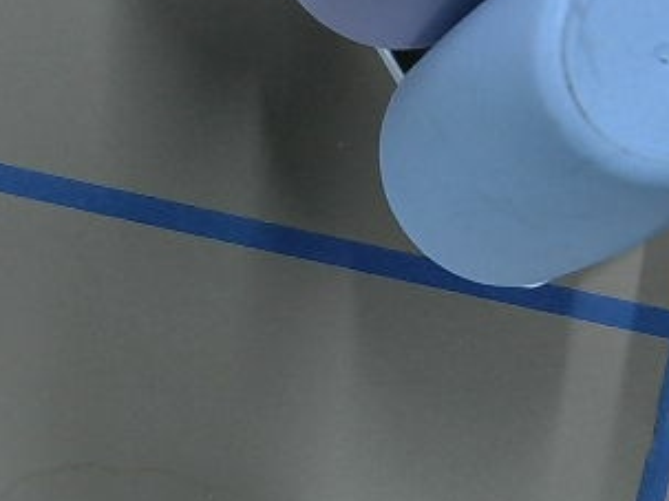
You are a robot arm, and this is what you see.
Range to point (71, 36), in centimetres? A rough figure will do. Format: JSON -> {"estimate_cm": 37}
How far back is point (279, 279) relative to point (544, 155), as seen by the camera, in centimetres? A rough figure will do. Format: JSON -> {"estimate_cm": 15}
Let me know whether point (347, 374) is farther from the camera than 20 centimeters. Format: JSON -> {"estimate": true}
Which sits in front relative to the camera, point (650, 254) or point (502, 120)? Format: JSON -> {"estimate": "point (502, 120)"}
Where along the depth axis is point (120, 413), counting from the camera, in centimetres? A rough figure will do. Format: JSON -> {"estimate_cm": 36}
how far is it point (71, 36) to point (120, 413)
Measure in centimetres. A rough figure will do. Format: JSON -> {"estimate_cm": 14}
